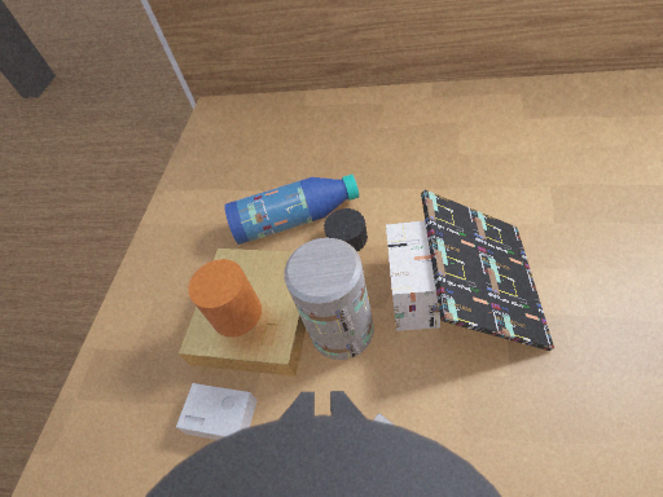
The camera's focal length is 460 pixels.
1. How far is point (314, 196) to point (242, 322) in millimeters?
173
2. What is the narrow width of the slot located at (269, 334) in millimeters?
12
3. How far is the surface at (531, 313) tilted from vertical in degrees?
53
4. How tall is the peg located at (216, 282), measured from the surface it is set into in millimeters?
60
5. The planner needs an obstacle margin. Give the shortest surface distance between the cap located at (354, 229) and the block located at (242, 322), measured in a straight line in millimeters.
27
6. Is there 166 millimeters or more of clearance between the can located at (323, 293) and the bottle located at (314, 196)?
no
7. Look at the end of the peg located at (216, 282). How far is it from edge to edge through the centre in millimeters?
54
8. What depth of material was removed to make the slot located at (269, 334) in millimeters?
3
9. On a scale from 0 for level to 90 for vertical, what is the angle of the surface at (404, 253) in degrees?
0
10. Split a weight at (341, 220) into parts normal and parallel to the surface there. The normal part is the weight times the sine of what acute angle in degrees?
90
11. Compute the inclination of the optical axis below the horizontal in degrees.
52
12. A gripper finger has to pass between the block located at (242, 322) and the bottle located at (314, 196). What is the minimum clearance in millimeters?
15
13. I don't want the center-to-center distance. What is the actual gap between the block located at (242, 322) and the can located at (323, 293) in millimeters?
7
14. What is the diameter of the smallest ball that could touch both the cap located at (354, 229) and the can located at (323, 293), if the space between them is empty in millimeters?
65
